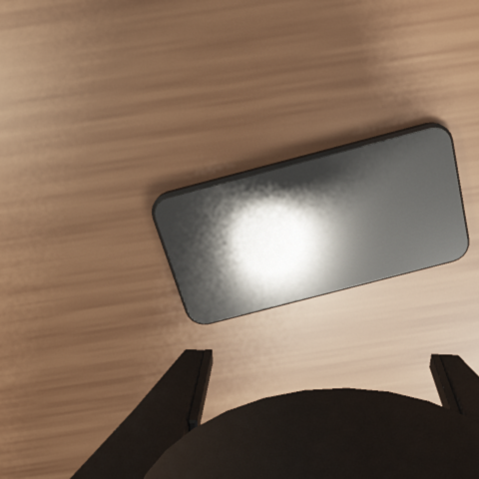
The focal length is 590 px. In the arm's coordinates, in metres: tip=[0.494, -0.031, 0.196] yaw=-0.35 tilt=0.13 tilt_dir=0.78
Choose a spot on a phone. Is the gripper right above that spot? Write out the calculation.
Phone: pixel (314, 224)
Where the gripper would land: (297, 235)
Offset right in the picture ~ 0.009 m
Offset up in the picture ~ 0.005 m
Picture right, in the arm's axes = (cos(yaw), sin(yaw)) = (cos(-0.35), sin(-0.35)) = (0.939, -0.343)
Picture up, in the arm's axes = (-sin(yaw), cos(yaw)) = (0.343, 0.939)
Move = offset right * picture right + offset up * picture up = 0.009 * (0.939, -0.343) + 0.005 * (0.343, 0.939) = (0.010, 0.002) m
Goal = tip + move = (0.494, -0.031) + (0.010, 0.002) = (0.504, -0.029) m
Length of the move = sqrt(0.010**2 + 0.002**2) = 0.010 m
Lined up (within 0.02 m)? 0.010 < 0.02, so yes
